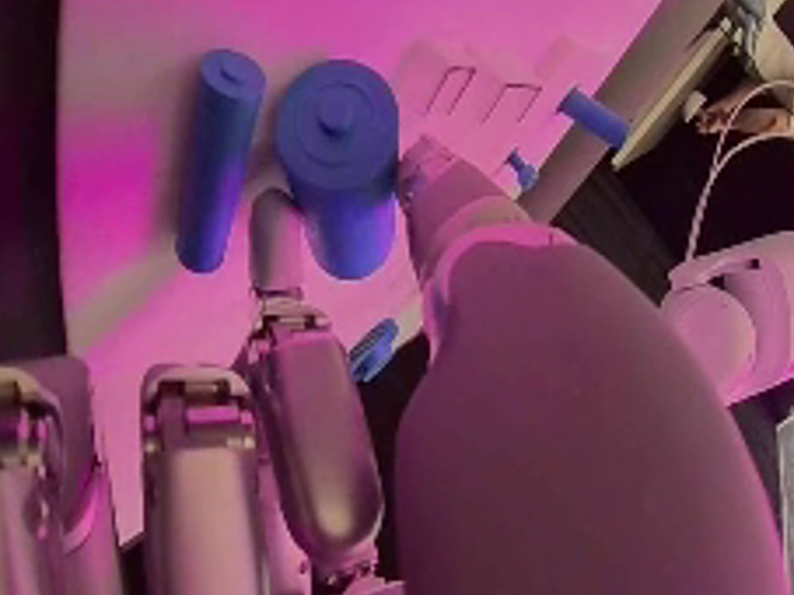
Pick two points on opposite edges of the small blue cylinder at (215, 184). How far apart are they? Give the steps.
Actual size ≈ 4.8 cm
Edge pixels: (203, 272), (235, 54)
Size in pixels = sqrt((235 - 203)^2 + (272 - 54)^2) = 220 px
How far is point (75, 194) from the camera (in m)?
0.09
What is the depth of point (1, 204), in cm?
8.1
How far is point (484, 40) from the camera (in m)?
0.17
